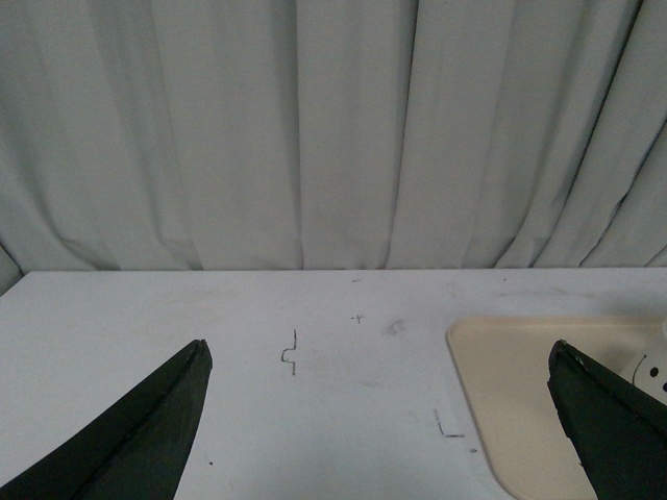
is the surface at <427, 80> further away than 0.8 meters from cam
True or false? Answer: false
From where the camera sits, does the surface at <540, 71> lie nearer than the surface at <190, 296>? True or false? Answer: true
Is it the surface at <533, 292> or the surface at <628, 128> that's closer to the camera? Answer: the surface at <628, 128>
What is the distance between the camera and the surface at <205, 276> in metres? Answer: 0.582 meters
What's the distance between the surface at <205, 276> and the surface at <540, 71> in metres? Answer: 0.481 meters
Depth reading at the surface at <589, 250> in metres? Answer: 0.585 meters
